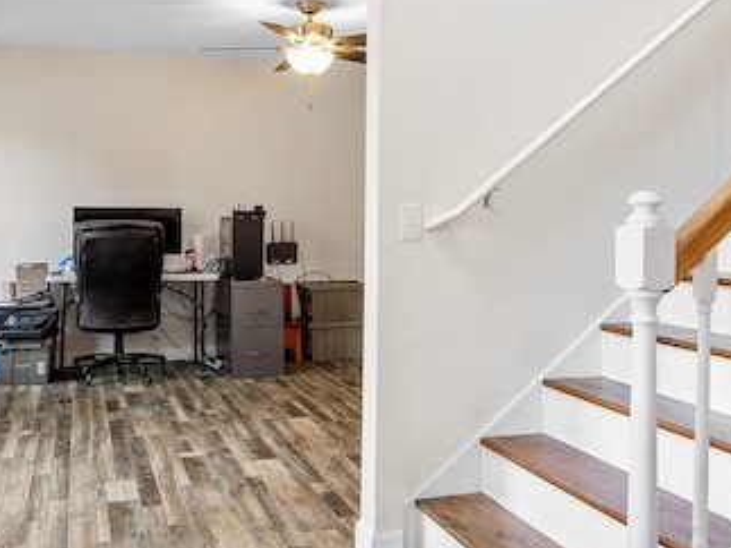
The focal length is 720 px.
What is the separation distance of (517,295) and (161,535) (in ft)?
5.00

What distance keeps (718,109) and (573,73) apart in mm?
648

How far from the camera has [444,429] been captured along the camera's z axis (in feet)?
8.16

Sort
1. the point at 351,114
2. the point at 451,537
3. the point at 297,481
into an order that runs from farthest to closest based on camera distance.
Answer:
the point at 351,114
the point at 297,481
the point at 451,537

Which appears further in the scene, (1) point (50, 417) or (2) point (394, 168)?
(1) point (50, 417)

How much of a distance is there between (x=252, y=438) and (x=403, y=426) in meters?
1.60

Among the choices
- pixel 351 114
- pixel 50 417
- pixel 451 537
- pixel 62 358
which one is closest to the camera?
pixel 451 537

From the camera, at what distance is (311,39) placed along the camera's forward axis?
13.7ft

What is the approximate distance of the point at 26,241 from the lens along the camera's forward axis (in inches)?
213

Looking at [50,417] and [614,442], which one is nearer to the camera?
[614,442]

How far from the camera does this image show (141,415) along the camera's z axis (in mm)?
4202

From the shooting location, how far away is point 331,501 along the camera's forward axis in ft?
9.77

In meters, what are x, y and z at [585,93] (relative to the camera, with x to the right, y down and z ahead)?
(0.77, -0.64, 2.55)

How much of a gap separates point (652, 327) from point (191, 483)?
2.31 m

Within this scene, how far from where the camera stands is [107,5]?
432cm

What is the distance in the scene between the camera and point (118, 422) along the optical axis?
405 cm

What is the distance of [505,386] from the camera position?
8.39 ft

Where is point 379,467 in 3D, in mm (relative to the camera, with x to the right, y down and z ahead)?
(36, 619, 2411)

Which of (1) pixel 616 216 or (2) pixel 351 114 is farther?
(2) pixel 351 114

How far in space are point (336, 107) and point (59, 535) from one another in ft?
14.6

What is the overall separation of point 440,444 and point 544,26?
148 centimetres

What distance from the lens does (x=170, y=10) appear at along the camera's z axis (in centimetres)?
442

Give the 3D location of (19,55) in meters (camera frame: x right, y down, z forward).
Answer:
(-2.70, -1.70, 5.27)
